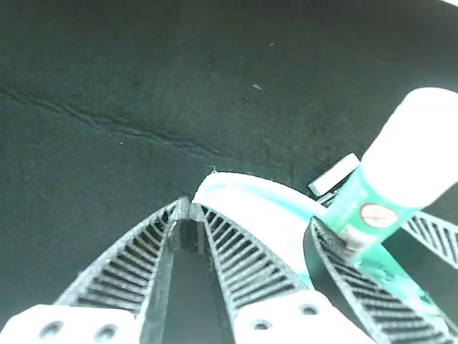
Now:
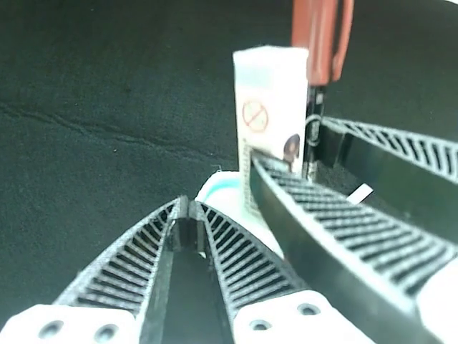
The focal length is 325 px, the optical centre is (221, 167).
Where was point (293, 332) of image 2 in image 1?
on the gripper
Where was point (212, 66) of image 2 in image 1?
[223, 63]
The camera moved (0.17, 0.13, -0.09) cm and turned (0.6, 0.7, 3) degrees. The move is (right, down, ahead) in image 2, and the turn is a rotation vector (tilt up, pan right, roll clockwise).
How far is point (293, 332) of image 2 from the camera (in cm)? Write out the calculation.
Match in image 1: it moves with the camera, so can't triangulate
Depth: about 6.8 cm
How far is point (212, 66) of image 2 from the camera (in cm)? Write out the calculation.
Match in image 1: (223, 63)
Lens distortion: small
Corrected for the turn = (223, 63) rotated by (-0.6, -0.7, -3) degrees = (214, 67)
Shift in x = 214 - 212 = 2 px, too small to triangulate
Depth: about 35.7 cm
